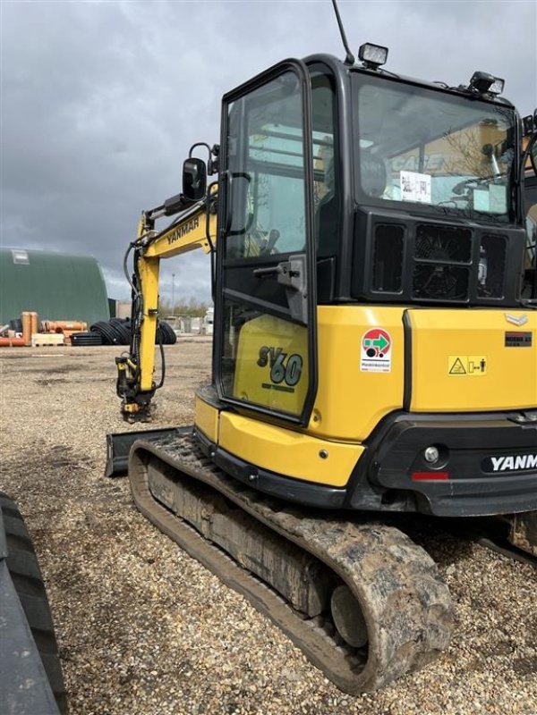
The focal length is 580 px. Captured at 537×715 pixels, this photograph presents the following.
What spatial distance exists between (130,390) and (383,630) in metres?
5.76

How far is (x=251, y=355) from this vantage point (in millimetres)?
3549

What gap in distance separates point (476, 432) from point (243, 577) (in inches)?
67.7

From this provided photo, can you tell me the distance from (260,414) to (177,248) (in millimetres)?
3139

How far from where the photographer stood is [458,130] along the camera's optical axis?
129 inches

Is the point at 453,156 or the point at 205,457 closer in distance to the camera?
the point at 453,156

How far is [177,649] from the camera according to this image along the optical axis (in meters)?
3.03

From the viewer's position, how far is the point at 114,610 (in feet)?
11.1

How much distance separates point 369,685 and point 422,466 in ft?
3.29

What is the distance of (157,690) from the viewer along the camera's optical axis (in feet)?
8.94

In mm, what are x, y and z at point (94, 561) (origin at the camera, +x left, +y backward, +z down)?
(1197, -4008, 1406)

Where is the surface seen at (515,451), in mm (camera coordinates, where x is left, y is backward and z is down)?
(-1264, -2977, 482)

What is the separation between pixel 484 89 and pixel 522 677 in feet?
10.2

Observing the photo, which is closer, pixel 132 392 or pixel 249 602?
pixel 249 602

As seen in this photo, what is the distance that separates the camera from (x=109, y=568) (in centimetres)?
390

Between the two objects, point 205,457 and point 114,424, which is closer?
point 205,457

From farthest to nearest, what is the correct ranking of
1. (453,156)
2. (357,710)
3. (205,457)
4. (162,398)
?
(162,398), (205,457), (453,156), (357,710)

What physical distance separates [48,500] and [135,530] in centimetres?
114

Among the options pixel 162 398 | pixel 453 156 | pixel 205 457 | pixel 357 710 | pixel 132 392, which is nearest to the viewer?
pixel 357 710

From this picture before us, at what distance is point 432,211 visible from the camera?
306 cm

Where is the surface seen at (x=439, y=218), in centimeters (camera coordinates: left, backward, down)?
(-89, -302, -72)

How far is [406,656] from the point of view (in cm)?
260

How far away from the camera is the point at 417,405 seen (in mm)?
2838
